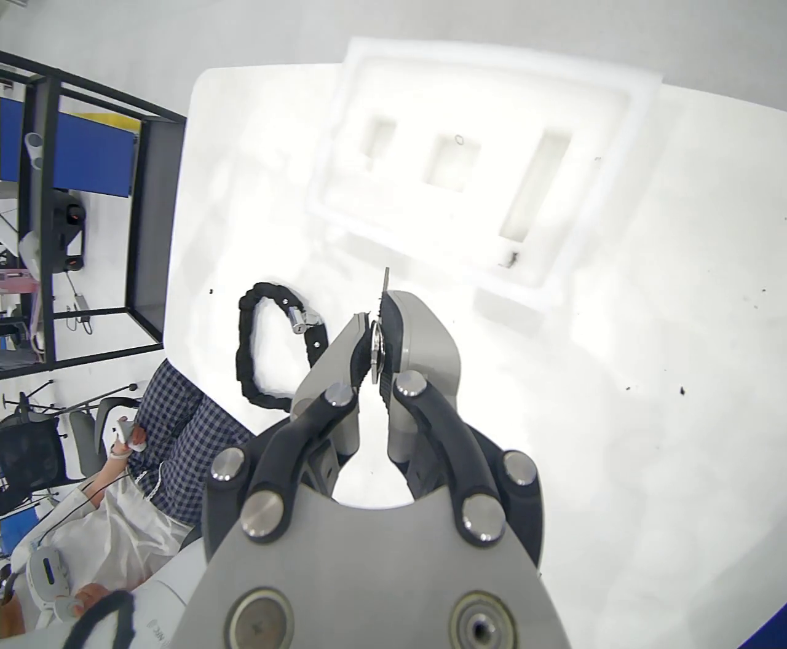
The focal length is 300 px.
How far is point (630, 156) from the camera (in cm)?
24.5
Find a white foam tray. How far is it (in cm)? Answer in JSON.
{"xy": [479, 161], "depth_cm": 28.3}
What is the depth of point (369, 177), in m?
0.337
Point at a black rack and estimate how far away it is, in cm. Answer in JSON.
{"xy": [162, 129], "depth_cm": 92.8}
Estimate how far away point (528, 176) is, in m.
0.265
